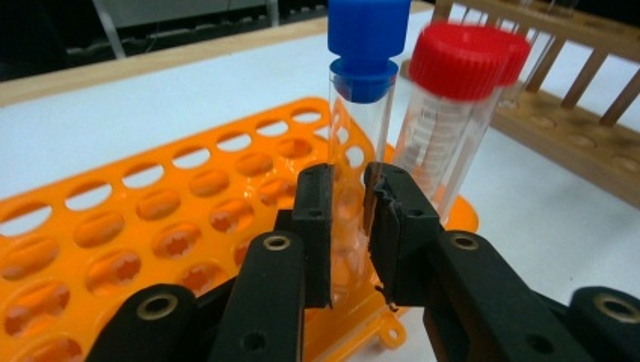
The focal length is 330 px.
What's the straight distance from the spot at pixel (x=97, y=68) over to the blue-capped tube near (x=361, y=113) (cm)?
40.7 cm
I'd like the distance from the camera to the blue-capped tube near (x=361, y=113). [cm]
6.4 cm
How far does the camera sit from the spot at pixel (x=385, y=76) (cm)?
6.1 cm
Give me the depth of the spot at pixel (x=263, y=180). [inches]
5.9 in
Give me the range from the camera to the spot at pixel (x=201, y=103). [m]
0.281 m
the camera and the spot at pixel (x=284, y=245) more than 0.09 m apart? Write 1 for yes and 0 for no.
0
